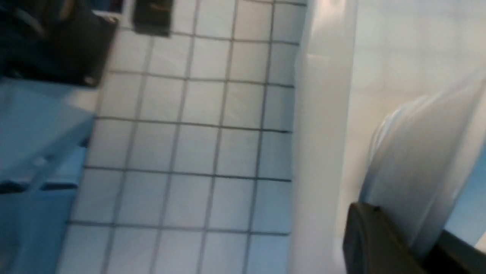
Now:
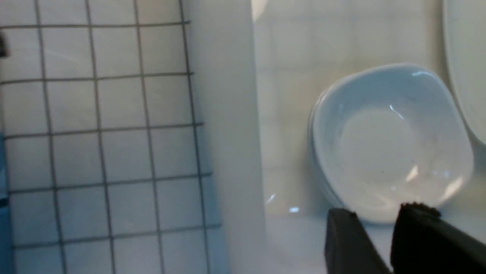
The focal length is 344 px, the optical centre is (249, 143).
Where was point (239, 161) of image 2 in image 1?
[293, 167]
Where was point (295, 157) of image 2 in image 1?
[346, 172]
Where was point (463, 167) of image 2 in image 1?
out of view
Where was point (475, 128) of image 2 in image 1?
out of view
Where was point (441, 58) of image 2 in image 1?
out of view
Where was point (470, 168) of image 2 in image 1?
out of view
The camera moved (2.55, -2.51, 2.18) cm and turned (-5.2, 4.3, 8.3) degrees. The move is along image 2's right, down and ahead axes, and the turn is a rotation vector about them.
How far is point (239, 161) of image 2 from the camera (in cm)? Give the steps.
Same point in image 1: (293, 167)
Lens distortion: small
With the camera's turn undone = (293, 167) rotated by (5.2, -4.3, -8.3) degrees = (268, 131)
Parallax in y = 131 - 161 = -30 px
Pixels from centre = 131 - 143 = -12 px
Depth = (focal length × move down - pixels from centre × move ahead) / parallax = (344 × (-2.51) - (-12) × 2.18) / (-30) = (-863.44 - (-26.16)) / (-30) = -837.28 / (-30) = 27.9 cm
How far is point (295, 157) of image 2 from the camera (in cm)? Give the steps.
Same point in image 1: (346, 172)
Lens distortion: small
With the camera's turn undone = (346, 172) rotated by (5.2, -4.3, -8.3) degrees = (319, 128)
Parallax in y = 128 - 157 = -29 px
Pixels from centre = 128 - 143 = -15 px
Depth = (focal length × move down - pixels from centre × move ahead) / parallax = (344 × (-2.51) - (-15) × 2.18) / (-29) = (-863.44 - (-32.7)) / (-29) = -830.74 / (-29) = 28.6 cm
